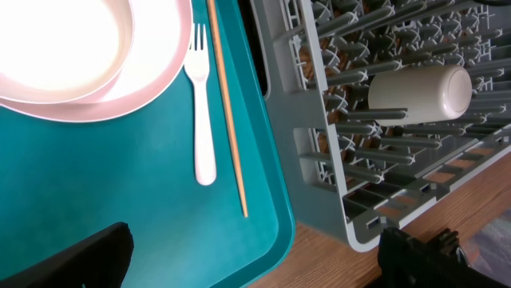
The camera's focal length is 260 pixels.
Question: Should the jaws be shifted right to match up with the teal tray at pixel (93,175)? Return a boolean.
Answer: False

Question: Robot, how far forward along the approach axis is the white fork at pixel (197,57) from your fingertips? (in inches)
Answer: 8 inches

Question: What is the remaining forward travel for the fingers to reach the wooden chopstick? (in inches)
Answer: 7 inches

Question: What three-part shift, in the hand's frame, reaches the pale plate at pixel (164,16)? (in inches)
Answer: Left 3 inches, then up 3 inches, then forward 8 inches

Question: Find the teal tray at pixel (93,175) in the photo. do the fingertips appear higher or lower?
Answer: Lower

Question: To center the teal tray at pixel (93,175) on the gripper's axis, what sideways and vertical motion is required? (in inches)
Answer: Left 6 inches, then down 2 inches

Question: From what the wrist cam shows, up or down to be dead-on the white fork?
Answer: Up

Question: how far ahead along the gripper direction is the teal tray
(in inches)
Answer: 5 inches

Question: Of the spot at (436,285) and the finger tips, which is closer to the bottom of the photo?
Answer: The spot at (436,285)

